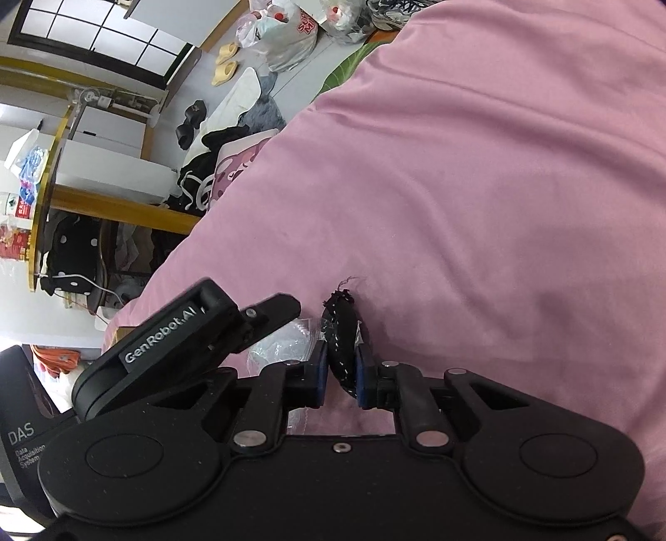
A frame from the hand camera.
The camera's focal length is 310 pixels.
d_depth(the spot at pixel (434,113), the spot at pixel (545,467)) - 4.5 inches
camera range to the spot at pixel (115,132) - 68.8 inches
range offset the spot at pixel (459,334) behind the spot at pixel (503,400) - 2.8 inches
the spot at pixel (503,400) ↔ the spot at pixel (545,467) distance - 1.2 inches
